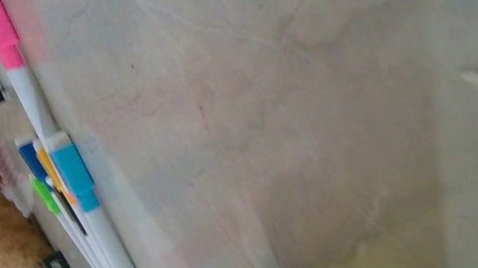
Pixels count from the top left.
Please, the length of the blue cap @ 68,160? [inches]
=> 1.4 inches
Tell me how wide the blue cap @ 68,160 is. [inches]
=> 0.5 inches
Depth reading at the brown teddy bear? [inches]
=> 16.7 inches
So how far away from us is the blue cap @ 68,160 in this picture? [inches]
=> 7.1 inches
